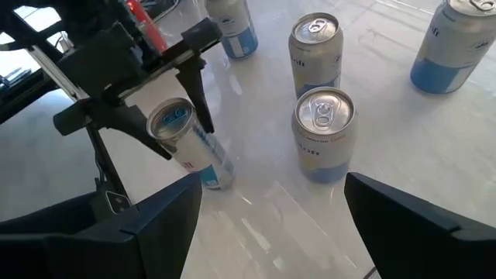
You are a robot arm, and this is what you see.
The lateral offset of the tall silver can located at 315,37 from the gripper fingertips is 6.3 cm to the right.
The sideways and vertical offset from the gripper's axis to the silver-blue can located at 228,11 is 4.7 cm to the left and 10.6 cm up.
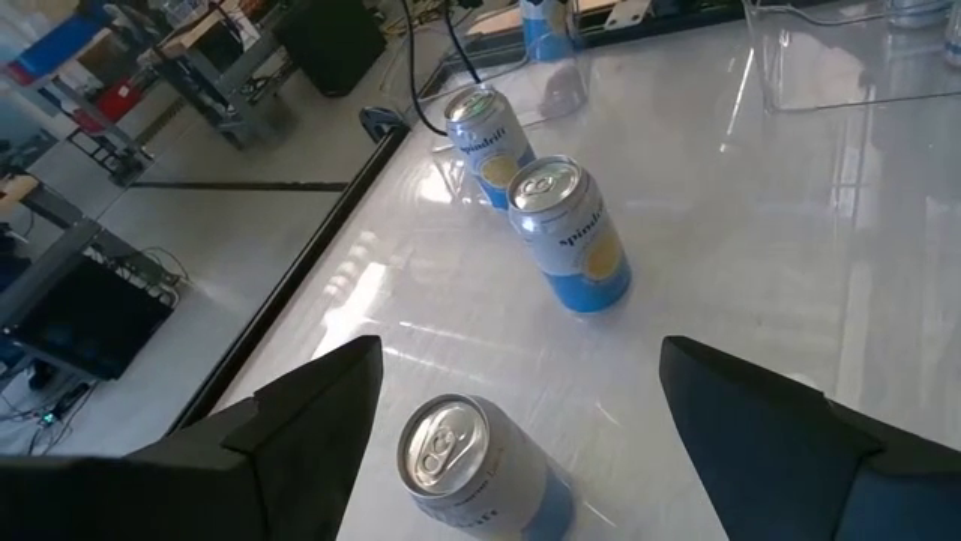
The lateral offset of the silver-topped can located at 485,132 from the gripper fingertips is 1.0 cm to the left.
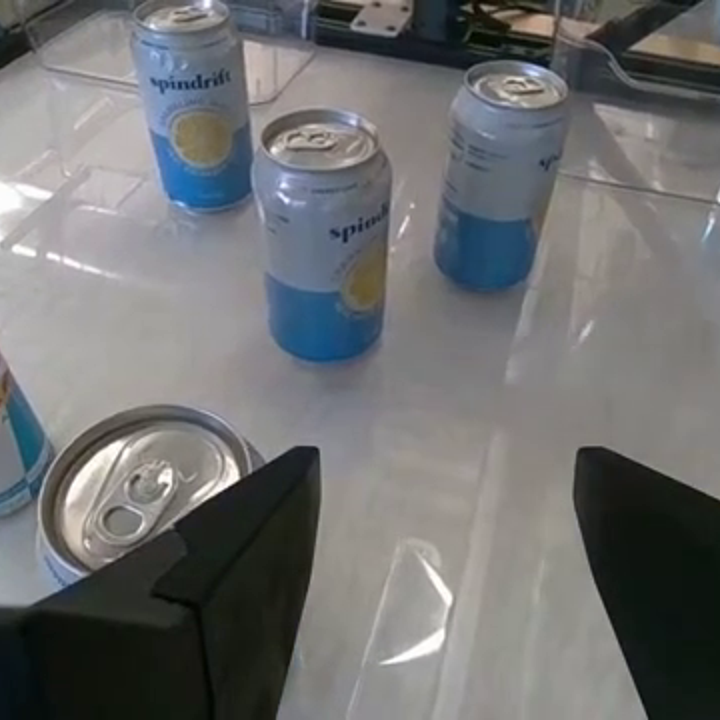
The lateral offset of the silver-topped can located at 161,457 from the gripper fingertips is 7.7 cm to the left.
